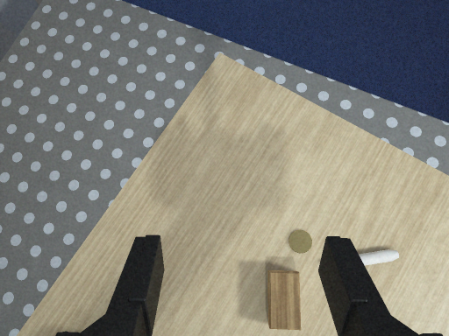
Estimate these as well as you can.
Question: Camera-to-plug at (378, 256) range?
Answer: 32.0 centimeters

Question: Which is nearer to the camera, would you say: the block at (284, 300) or pixel (141, 0)?
Answer: The block at (284, 300)

Question: I'd like the distance from the camera to the coin at (299, 241).
Answer: 33.8 centimeters

Question: Looking at this photo, is pixel (73, 296) or pixel (421, 8) farther from where the picture was taken?
Answer: Pixel (421, 8)

Question: Estimate the extra distance from the camera to pixel (443, 78) compared with pixel (359, 232).
Answer: 99.1 centimeters

Question: How much distance separates the camera from pixel (120, 81)?
Answer: 39.9 centimeters

Question: Compute the depth of pixel (328, 61) in camera coordinates.
Answer: 138.1 centimeters

Question: The plug at (378, 256) to the block at (284, 300), how far?
Answer: 10.1 centimeters

